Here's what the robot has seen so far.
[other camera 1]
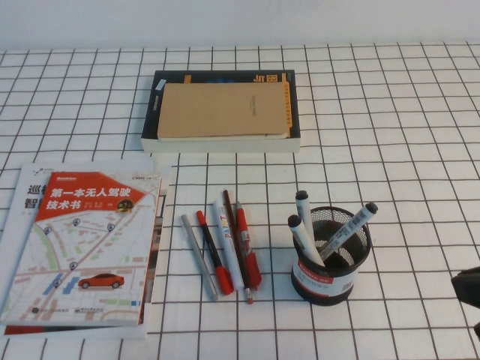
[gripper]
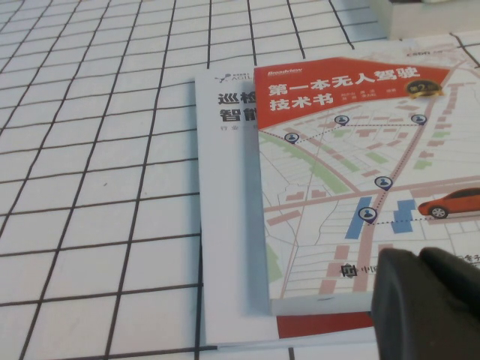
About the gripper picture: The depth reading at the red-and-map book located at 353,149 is 12.9 inches.
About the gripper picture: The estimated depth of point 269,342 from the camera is 9.7 inches.
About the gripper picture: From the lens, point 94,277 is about 12.1 inches away.
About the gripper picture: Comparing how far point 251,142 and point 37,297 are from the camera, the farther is point 251,142.
